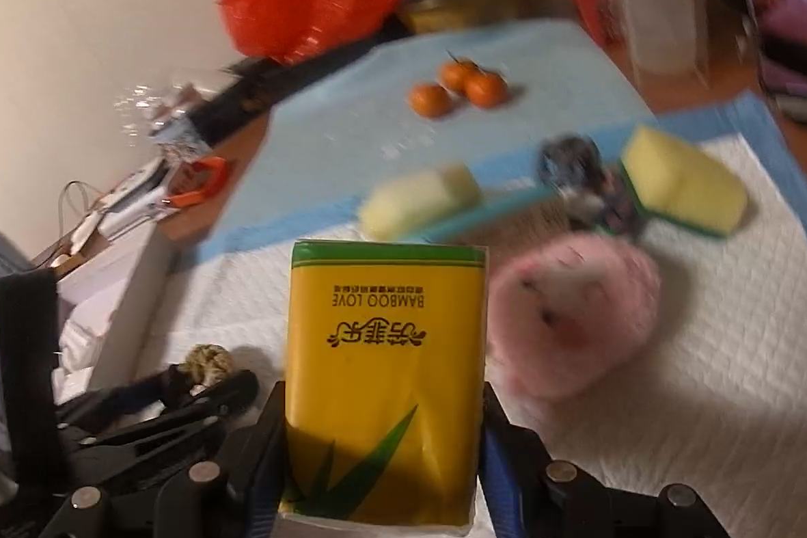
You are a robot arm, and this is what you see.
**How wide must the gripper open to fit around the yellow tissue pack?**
4.8 centimeters

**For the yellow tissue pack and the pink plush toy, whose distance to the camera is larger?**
the pink plush toy

